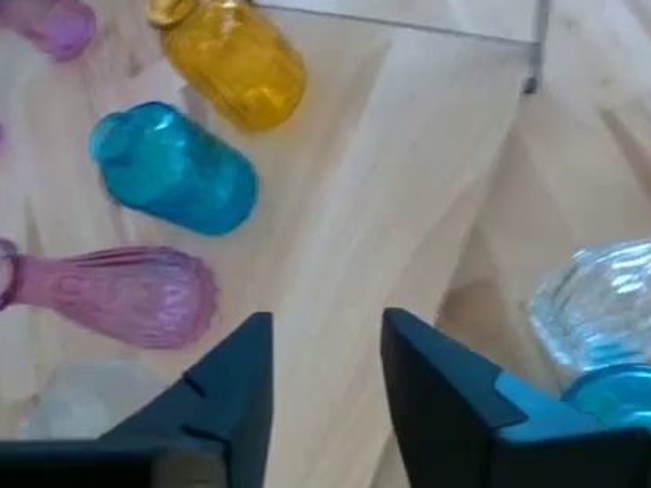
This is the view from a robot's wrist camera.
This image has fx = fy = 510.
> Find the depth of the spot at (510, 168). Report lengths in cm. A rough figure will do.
34 cm.
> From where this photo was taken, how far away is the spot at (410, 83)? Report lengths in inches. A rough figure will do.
Around 13 in.
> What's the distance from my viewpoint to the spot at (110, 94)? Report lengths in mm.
About 467 mm.
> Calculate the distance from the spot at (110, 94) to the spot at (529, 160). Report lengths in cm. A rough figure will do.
I get 37 cm.
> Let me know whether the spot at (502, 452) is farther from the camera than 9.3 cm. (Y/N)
N
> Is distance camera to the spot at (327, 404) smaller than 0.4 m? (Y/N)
Y
